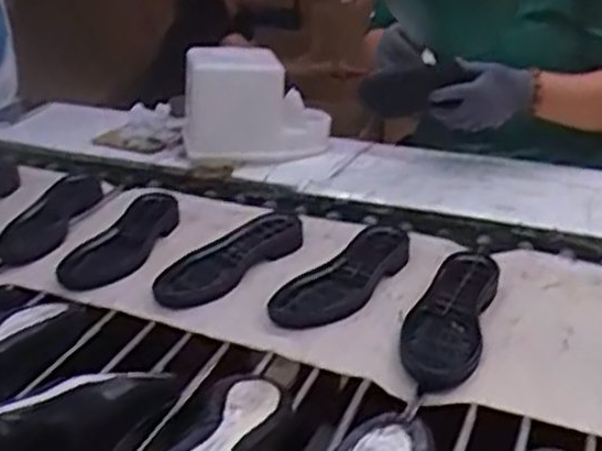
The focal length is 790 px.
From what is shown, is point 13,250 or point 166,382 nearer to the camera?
point 166,382

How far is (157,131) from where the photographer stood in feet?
4.961

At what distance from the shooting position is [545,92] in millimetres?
1279

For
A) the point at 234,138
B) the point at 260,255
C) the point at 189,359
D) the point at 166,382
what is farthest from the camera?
the point at 234,138

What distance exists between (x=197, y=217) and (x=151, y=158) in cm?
30.8

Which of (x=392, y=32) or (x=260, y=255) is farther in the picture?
(x=392, y=32)

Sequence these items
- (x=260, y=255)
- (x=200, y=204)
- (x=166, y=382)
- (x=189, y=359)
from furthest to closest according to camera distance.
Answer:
1. (x=200, y=204)
2. (x=260, y=255)
3. (x=189, y=359)
4. (x=166, y=382)

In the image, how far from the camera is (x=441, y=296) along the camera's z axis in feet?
3.262

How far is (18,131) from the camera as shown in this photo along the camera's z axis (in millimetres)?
1819

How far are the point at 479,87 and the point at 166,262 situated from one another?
566mm

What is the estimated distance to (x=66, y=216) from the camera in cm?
126.4

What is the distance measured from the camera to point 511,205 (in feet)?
4.039

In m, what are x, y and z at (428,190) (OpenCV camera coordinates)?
(0.208, -0.057, 1.289)

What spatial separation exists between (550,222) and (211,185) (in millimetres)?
579

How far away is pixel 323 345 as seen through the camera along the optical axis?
36.70 inches

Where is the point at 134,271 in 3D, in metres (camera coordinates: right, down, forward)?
(-0.235, 0.065, 1.110)

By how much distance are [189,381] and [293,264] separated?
0.303m

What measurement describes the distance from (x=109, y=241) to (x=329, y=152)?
46.6 cm

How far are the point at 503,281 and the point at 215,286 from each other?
0.382m

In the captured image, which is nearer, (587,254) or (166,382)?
(166,382)

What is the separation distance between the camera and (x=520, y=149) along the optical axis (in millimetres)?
1410

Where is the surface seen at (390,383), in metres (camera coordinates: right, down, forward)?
(0.097, 0.172, 0.862)

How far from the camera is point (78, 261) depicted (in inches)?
44.34
